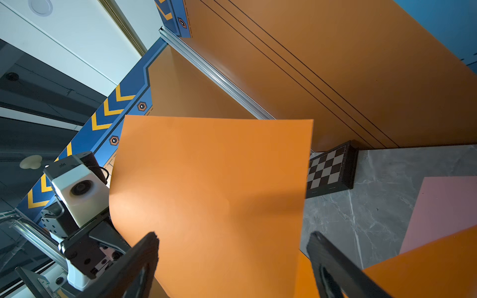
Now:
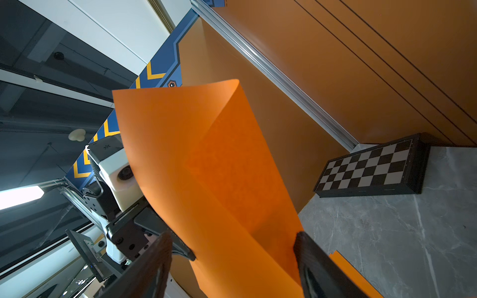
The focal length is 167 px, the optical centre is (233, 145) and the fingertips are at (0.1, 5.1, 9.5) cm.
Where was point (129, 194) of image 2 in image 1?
[84, 209]
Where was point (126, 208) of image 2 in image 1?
[83, 224]
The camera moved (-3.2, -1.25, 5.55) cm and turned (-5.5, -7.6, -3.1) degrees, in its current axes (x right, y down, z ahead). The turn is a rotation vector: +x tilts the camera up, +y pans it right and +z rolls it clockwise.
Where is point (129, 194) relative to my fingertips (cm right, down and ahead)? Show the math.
Match in image 1: (84, 209)
Lens distortion: small, but non-square pixels can throw off triangulation
Depth ≈ 20.7 cm
Right of the camera ≈ -12.9 cm
Down from the camera ≈ 5.7 cm
From the fingertips = (right, down, depth) - fingertips = (-12.9, 5.7, 20.7) - (0.1, 5.1, 9.5) = (-13.0, 0.6, 11.2) cm
Between the fingers? no
